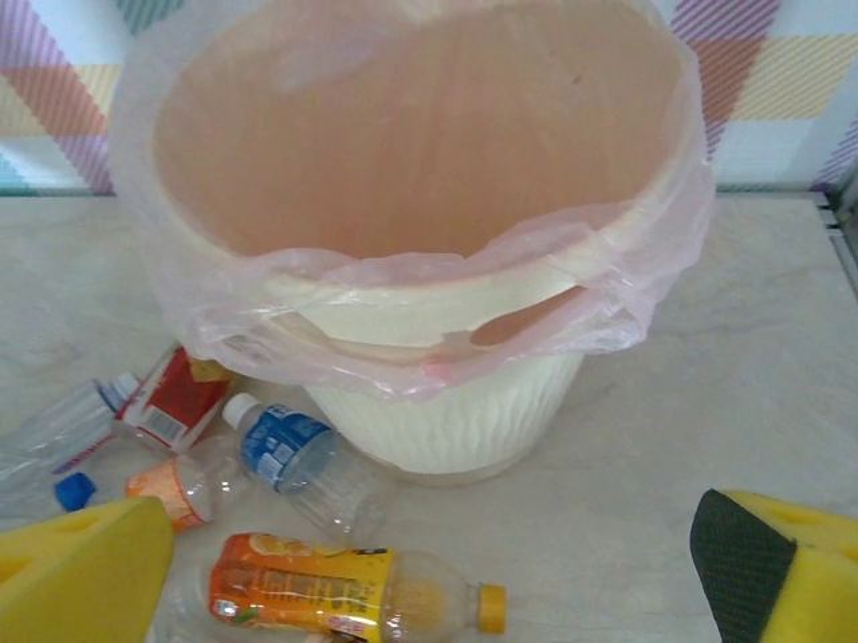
In the picture, does the blue-labelled bottle at pixel 288,449 sit to the left or to the right of the jaws of the gripper?
[A] left [B] right
-> A
Please state how far the blue-labelled bottle at pixel 288,449 has to travel left/right, up/down and forward/back, in directions relative to the camera, to get to the orange-labelled bottle at pixel 302,583.
[A] left: 0.02m, up: 0.08m and back: 0.06m [B] left: 0.02m, down: 0.08m and back: 0.06m [C] right: 0.02m, up: 0.08m and back: 0.06m [D] right: 0.02m, down: 0.08m and back: 0.06m
-> D
